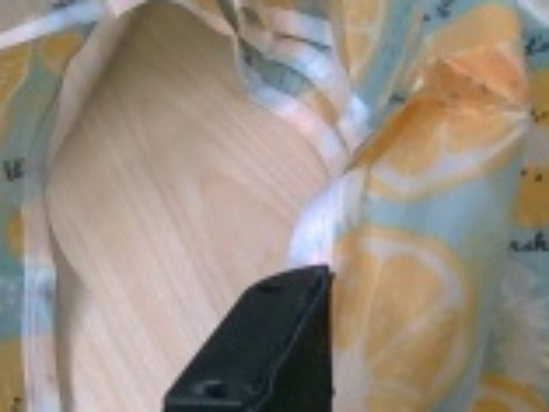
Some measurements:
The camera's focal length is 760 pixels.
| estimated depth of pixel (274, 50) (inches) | 9.9 |
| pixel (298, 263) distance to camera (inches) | 8.1 |
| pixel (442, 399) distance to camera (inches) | 5.2 |
